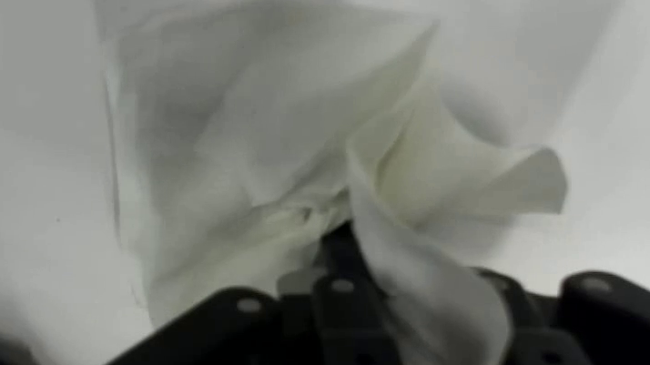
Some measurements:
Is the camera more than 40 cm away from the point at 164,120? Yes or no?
no
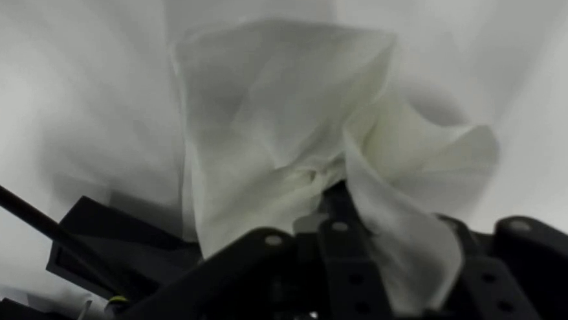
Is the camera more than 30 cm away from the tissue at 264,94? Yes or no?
no
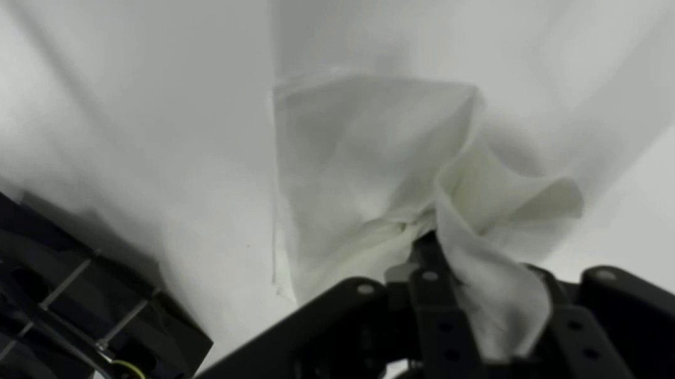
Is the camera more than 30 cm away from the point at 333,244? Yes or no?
no
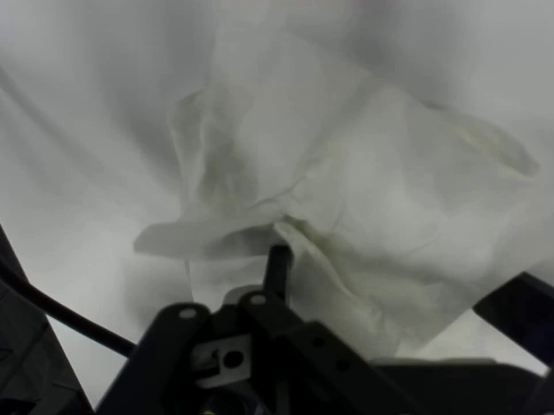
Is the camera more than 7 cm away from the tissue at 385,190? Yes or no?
yes
